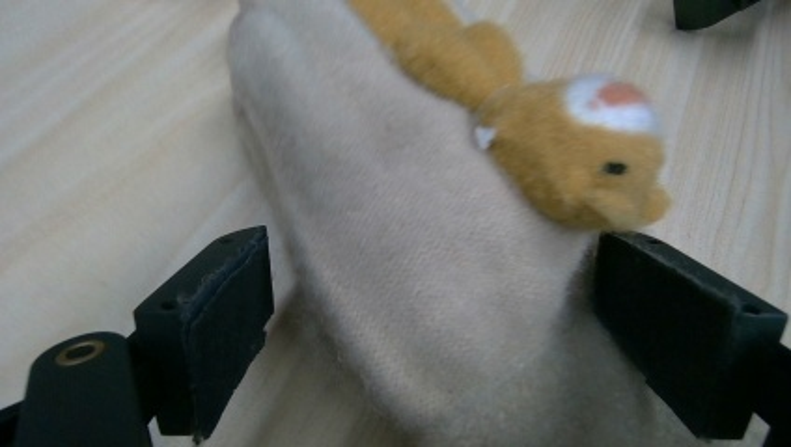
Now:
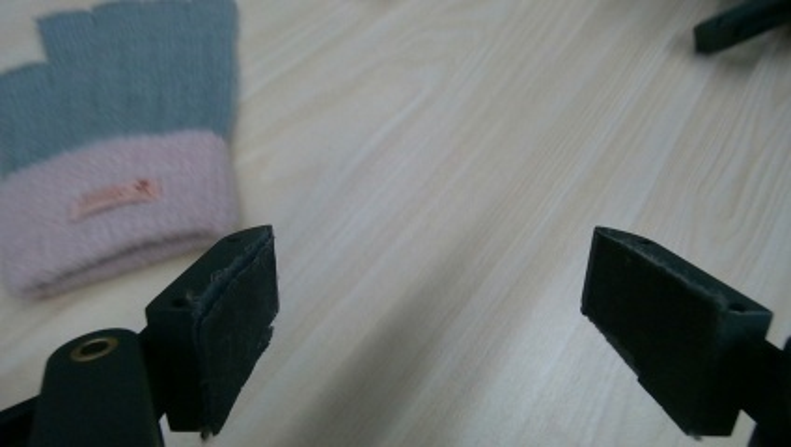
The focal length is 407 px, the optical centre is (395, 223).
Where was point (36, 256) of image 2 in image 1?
out of view
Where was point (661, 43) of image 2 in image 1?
[626, 19]
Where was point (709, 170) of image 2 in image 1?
[724, 204]
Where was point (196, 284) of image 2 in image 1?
on the gripper
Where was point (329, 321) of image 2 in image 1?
out of view
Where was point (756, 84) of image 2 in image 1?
[759, 61]
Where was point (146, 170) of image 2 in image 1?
out of view
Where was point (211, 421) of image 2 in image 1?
on the gripper
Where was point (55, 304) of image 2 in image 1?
out of view
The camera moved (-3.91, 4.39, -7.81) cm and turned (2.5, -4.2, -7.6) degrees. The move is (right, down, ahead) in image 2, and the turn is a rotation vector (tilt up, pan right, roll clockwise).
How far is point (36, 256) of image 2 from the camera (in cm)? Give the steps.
Same point in image 1: out of view, so can't triangulate
Depth by eye ≈ 13.8 cm
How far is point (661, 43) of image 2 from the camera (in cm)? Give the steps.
Same point in image 1: (626, 19)
Lens distortion: small
Corrected for the turn = (626, 19) rotated by (-2.5, 4.2, 7.6) degrees = (687, 67)
Disparity in x = 687 − 661 = 26 px
Pixels from centre = 687 − 395 = 292 px
Depth = (focal length × move right − pixels from centre × move ahead) / disparity = (407 × (-3.91) − 292 × (-7.81)) / 26 = (-1591.37 − (-2280.52)) / 26 = 689.15 / 26 = 26.5 cm
